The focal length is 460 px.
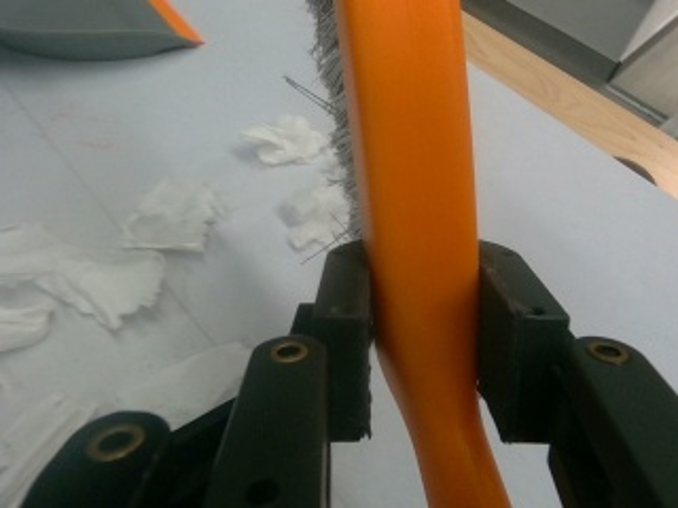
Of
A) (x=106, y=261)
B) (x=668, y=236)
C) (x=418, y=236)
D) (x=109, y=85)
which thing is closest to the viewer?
(x=418, y=236)

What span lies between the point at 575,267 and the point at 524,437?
0.224m

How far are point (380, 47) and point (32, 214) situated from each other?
10.20 inches

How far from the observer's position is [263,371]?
0.067 meters

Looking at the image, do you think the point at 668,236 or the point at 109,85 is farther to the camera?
the point at 109,85

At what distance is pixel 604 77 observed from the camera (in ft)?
4.817

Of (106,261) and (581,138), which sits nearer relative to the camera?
(106,261)

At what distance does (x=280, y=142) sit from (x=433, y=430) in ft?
0.788

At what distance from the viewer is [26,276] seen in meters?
0.244

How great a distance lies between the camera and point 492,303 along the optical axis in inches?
3.26

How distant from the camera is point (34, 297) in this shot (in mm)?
237

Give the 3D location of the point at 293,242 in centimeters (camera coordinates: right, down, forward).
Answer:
(-2.5, -0.7, 26.5)

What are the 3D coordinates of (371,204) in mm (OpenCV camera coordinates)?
(6, -10, 89)

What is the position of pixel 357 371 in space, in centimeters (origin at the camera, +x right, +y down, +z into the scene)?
(0.3, 2.0, 7.7)

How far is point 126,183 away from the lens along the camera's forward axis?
0.286 metres

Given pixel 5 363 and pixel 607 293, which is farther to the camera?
pixel 607 293

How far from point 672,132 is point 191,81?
1.497m

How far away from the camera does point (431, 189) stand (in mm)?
84

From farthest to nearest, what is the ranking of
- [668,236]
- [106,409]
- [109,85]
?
1. [109,85]
2. [668,236]
3. [106,409]

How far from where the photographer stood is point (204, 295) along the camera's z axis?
0.244 meters

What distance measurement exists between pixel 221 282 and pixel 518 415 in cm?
19.7

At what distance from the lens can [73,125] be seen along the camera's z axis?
1.018 ft

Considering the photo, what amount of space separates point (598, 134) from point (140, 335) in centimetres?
37.6
